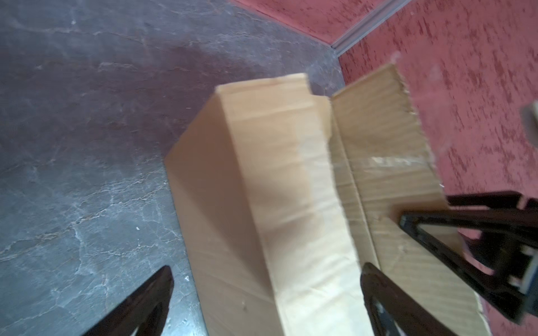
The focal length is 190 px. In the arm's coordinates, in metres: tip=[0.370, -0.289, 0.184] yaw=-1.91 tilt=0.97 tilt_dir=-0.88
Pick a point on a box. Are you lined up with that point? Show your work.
Box: at (264, 216)
Spot straight below the gripper: (175, 251)
Gap right in the picture: about 0.006 m
Gap up in the picture: about 0.028 m
Picture right, in the arm's axes = (cos(yaw), sin(yaw)) = (cos(-1.91), sin(-1.91)) = (-0.333, -0.943)
Picture up, in the arm's axes = (-sin(yaw), cos(yaw)) = (0.943, -0.333)
Move = gap right * picture right + gap up * picture up = 0.006 * (-0.333, -0.943) + 0.028 * (0.943, -0.333) = (0.024, -0.015) m
Goal = tip + move = (0.370, -0.289) + (0.024, -0.015) = (0.394, -0.304) m
Distance to move = sqrt(0.024^2 + (-0.015)^2) = 0.028 m
Lined up (within 0.02 m)? 0.028 >= 0.02, so no
